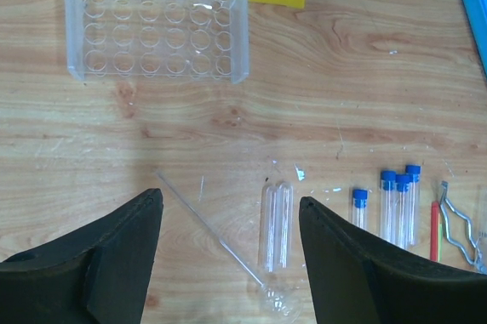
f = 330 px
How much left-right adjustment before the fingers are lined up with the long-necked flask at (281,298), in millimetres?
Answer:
47 millimeters right
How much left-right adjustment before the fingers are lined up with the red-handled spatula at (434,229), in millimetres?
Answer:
216 millimeters right
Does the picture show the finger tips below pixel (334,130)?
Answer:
yes
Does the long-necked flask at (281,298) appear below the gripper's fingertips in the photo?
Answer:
yes
